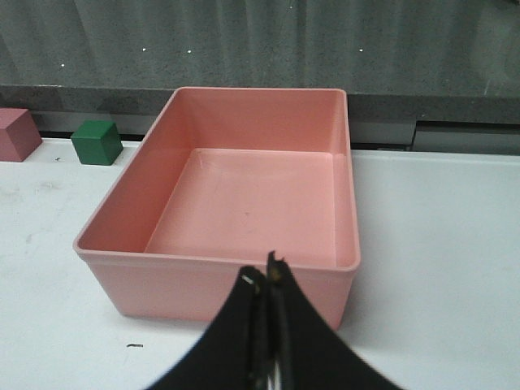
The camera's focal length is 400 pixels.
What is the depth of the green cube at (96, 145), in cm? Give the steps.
True size ≈ 6.7 cm
Opposite edges: (96, 120), (96, 164)
Size in pixels = 164 - 120 = 44 px
Depth = focal length × true size / size in pixels = 400 × 6.7 / 44 = 60.9 cm
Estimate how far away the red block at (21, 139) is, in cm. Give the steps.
True size ≈ 8.1 cm
Opposite edges: (21, 109), (21, 161)
Size in pixels = 161 - 109 = 52 px
Depth = focal length × true size / size in pixels = 400 × 8.1 / 52 = 62.3 cm
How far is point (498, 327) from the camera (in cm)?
37.6
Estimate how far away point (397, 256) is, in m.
0.449
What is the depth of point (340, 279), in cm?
31.5
